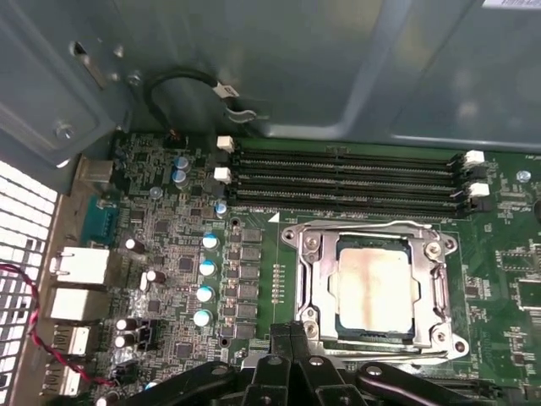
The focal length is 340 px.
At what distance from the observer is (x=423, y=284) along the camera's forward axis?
18.2 cm

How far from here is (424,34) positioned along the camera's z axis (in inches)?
5.21

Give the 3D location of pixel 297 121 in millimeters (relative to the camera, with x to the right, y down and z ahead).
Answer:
(18, -52, 205)

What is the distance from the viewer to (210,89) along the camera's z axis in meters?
0.174

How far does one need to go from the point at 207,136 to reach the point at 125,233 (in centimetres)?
7.7

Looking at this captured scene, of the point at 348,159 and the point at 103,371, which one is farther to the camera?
the point at 348,159

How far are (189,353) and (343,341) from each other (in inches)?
3.20

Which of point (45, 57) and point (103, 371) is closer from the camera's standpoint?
point (45, 57)

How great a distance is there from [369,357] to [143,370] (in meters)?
0.119

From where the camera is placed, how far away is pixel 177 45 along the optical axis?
14.7 centimetres

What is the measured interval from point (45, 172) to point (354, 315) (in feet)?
0.546

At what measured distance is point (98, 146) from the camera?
0.632 ft

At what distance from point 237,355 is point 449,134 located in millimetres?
178

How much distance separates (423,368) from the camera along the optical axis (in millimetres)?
175

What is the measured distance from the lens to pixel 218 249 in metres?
0.193

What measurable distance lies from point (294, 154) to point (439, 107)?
0.084 meters

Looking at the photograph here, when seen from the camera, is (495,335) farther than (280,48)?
Yes

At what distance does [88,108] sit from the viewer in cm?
14.3

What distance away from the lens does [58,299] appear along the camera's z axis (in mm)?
157

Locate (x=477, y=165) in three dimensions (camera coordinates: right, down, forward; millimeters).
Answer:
(123, -24, 197)

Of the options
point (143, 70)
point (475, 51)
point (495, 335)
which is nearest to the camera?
point (475, 51)

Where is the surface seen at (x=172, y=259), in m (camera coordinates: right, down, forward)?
(-0.055, 0.030, 0.191)

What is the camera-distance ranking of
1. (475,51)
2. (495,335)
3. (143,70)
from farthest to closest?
(495,335)
(143,70)
(475,51)
